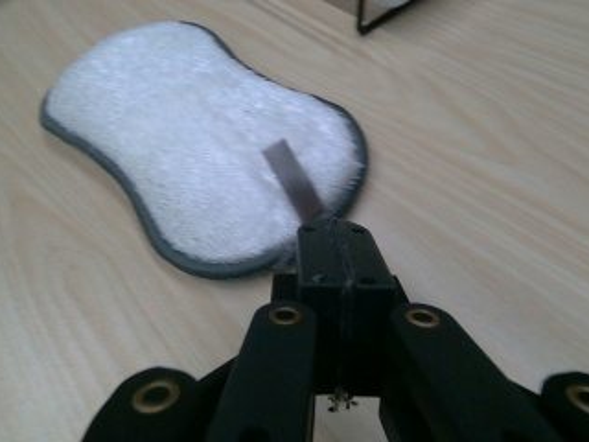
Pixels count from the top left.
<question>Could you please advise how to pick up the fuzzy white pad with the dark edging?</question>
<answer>Pinch it gently by its edge or strap.</answer>
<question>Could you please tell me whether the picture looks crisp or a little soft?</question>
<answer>The picture looks a little soft, with fine details slightly blurred.</answer>
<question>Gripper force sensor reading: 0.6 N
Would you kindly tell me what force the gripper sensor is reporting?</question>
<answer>0.6 N</answer>
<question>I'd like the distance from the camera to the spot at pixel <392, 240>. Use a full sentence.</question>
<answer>The scene depth at the spot at pixel <392, 240> is 15.7 centimeters.</answer>
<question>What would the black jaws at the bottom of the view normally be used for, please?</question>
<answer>Gripping and picking up objects.</answer>
